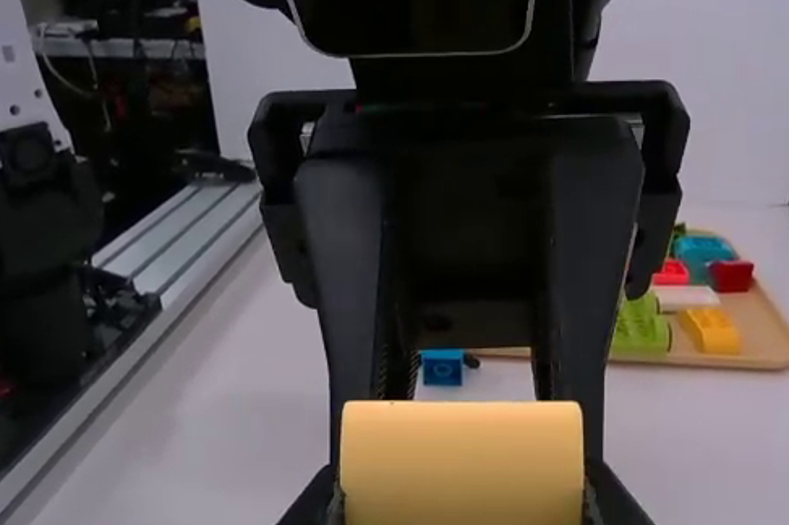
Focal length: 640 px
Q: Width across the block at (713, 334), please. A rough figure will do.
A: 41 mm
